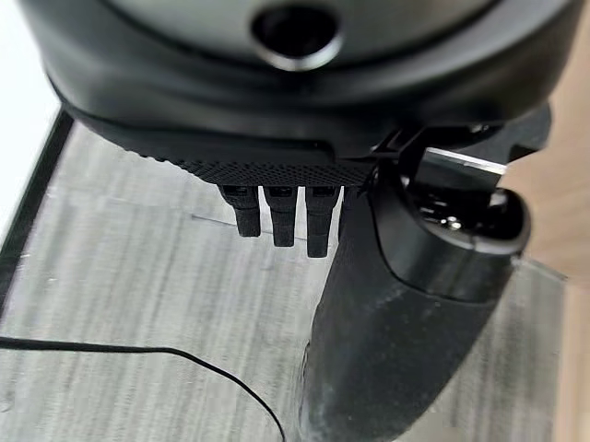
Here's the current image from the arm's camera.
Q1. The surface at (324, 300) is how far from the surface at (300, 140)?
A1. About 4.8cm, straight-line.

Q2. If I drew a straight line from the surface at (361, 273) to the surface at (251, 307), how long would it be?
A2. Close to 52.7cm.

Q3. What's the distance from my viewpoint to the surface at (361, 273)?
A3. Somewhere near 6.5cm.

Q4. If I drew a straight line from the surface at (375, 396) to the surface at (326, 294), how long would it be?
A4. Estimated: 3.0cm.

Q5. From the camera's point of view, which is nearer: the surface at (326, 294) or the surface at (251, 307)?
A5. The surface at (326, 294) is closer.

